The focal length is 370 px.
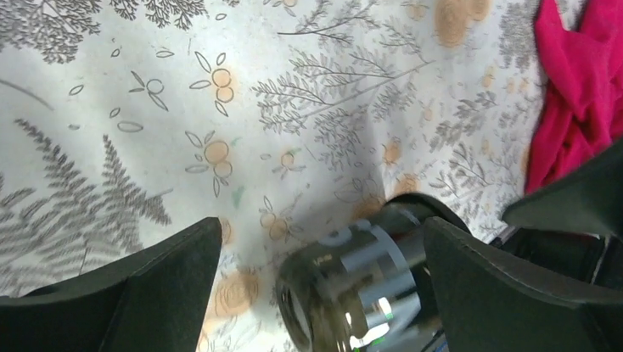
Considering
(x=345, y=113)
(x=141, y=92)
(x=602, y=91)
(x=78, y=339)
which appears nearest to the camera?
(x=78, y=339)

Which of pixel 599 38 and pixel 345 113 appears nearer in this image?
pixel 345 113

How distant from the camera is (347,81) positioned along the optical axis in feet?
0.752

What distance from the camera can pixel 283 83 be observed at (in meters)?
0.203

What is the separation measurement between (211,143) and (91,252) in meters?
0.071

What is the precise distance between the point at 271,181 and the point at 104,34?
105 millimetres

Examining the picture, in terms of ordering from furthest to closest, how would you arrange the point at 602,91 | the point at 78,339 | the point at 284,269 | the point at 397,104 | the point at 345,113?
the point at 602,91 > the point at 397,104 > the point at 345,113 > the point at 284,269 > the point at 78,339

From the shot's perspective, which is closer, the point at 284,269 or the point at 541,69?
the point at 284,269

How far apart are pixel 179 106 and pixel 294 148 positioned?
69mm

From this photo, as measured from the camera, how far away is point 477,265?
0.096m

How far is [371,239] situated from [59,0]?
0.561 ft

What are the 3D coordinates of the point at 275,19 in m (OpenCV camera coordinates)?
(-0.019, -0.083, 0.193)

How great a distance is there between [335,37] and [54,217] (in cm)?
16.8

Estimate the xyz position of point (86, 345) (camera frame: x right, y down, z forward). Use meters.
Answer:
(-0.040, 0.031, 0.068)

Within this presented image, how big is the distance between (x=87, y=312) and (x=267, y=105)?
0.147m

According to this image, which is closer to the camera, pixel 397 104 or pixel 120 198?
pixel 120 198

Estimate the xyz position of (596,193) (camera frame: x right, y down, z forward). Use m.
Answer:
(0.165, 0.010, 0.201)

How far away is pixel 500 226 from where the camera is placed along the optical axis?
39.6cm

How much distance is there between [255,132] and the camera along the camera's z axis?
19.9 cm

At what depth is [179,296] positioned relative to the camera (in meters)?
0.108

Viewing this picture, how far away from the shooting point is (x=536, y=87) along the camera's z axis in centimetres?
38.8

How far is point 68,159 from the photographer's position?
151 millimetres

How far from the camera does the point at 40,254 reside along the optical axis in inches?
5.98
